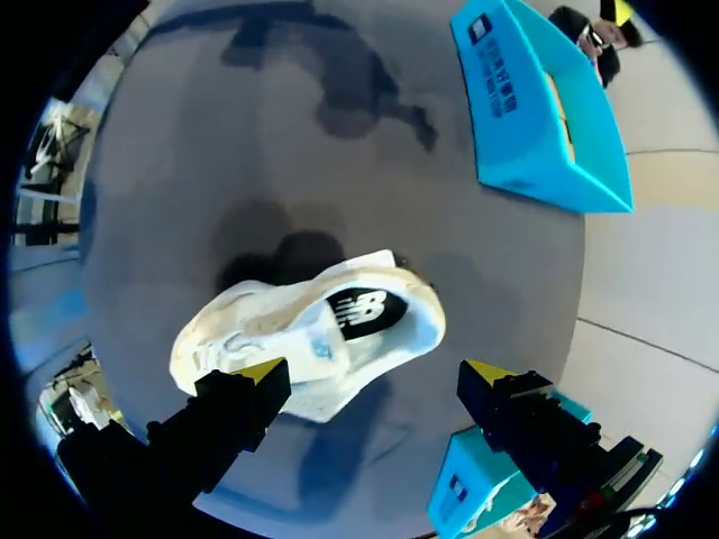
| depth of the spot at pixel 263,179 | 218 millimetres. |
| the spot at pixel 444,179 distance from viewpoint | 266 millimetres. |
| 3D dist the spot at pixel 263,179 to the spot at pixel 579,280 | 596 millimetres. |
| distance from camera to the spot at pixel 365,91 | 227 millimetres. |
